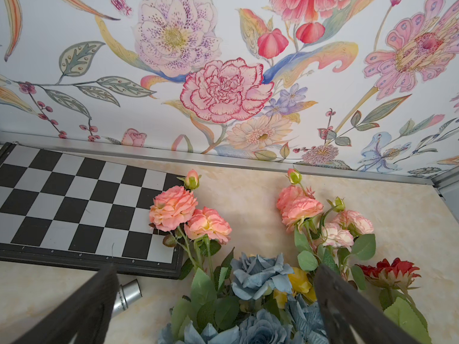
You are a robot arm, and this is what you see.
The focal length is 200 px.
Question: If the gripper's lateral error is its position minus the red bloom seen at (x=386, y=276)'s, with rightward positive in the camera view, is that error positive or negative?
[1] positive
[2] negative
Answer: [2] negative

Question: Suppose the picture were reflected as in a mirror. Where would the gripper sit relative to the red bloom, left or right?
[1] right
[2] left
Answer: [1] right

